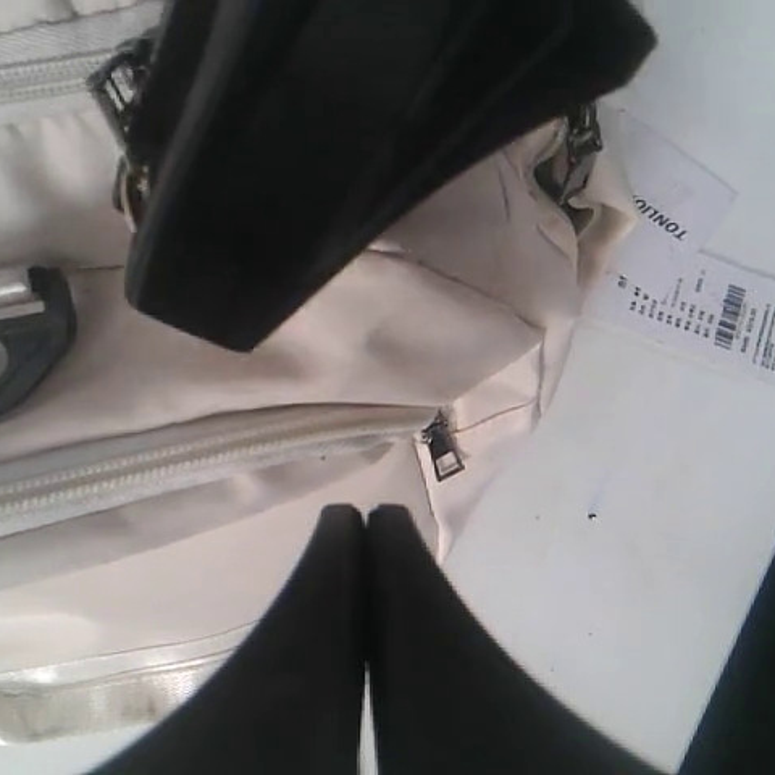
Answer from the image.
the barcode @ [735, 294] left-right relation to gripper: right
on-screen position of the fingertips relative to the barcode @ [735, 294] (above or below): below
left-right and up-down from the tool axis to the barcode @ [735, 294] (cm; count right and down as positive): [17.2, 3.2]
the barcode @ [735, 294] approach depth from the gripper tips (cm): 25.1
